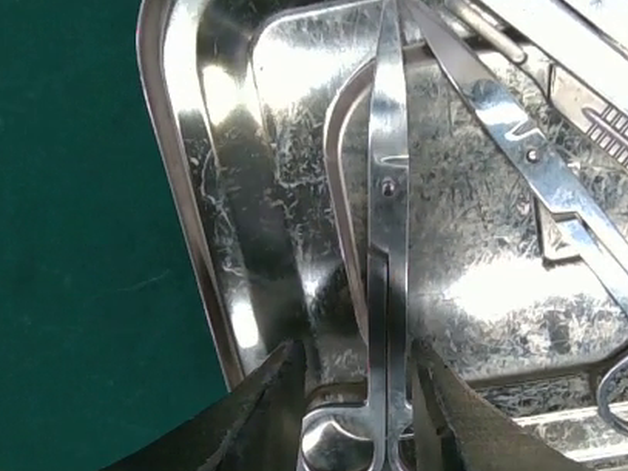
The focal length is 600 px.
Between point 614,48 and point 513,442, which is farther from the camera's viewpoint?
point 614,48

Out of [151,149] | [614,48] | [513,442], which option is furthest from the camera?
[151,149]

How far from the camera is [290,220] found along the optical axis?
0.16 metres

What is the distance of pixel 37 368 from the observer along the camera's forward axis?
0.18 meters

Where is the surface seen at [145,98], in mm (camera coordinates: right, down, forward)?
(-39, -32, 149)

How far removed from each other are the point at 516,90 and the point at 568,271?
4.9cm

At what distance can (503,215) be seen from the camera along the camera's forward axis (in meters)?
0.15

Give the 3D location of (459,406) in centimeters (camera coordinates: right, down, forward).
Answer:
(2.4, 2.8, 9.5)

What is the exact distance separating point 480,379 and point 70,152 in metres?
0.12

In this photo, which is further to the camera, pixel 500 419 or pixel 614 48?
pixel 614 48

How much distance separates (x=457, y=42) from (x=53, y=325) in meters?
0.13

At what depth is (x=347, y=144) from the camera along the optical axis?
149 millimetres

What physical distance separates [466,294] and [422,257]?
0.62 inches

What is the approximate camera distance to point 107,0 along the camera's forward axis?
0.488 ft

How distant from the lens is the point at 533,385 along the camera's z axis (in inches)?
6.30

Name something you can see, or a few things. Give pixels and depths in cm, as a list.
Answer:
- tray (190, 182): 15.6 cm

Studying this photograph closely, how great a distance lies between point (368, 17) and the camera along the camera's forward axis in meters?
0.14

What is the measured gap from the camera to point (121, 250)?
166 mm
